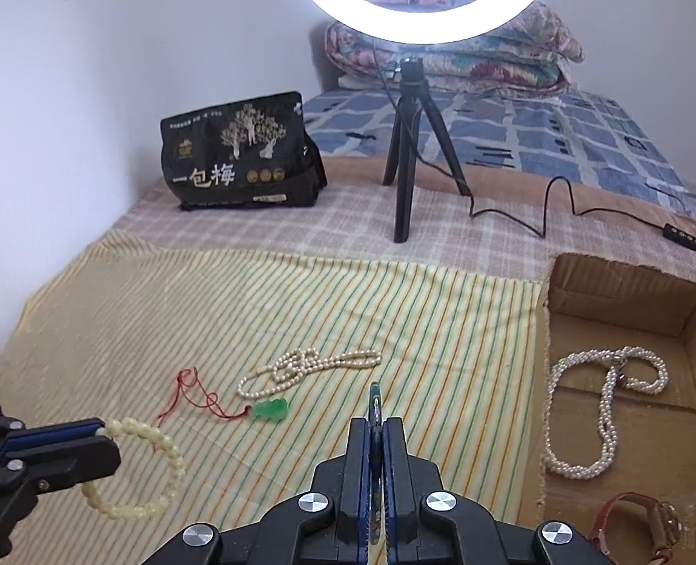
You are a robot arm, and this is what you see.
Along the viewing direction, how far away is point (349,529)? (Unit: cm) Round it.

Roughly 7 centimetres from the viewpoint.

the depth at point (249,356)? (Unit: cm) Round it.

The camera is 30 centimetres from point (249,356).

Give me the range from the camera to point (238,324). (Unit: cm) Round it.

Close to 33 centimetres.

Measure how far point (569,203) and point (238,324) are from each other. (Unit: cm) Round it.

Roughly 43 centimetres.

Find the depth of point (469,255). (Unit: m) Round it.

Depth: 0.37 metres.

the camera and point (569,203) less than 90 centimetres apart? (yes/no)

yes

